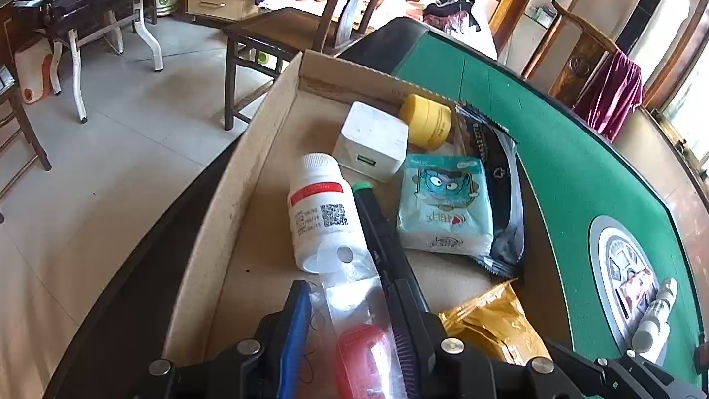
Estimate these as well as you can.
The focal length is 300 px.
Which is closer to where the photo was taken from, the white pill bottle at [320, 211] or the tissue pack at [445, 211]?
white pill bottle
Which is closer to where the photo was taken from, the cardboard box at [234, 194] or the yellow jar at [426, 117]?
cardboard box
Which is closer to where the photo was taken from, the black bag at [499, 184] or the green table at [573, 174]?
black bag
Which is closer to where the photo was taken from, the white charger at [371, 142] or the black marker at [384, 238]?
black marker
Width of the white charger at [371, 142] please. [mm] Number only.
44
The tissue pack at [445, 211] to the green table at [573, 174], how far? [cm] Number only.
31.3
